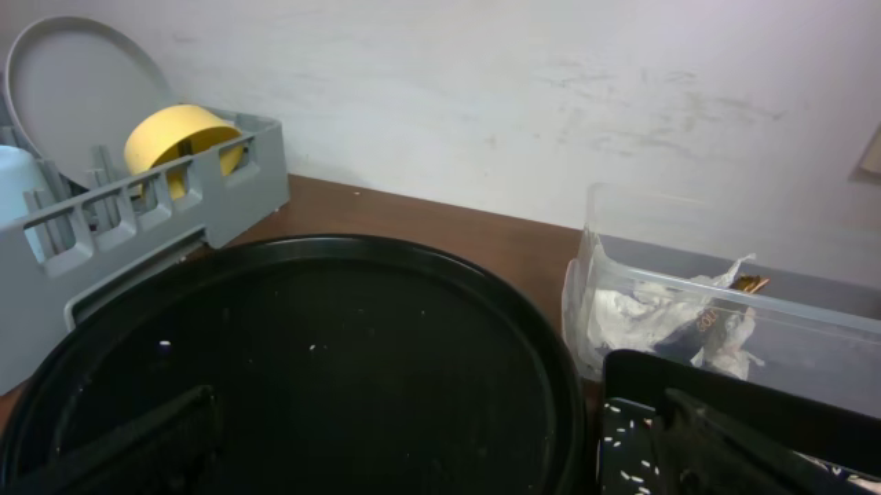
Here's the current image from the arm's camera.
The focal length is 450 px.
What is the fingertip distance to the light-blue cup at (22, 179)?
42.4 centimetres away.
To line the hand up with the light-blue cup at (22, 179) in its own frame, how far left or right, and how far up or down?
Go 32.9 centimetres to the left and 2.6 centimetres down.
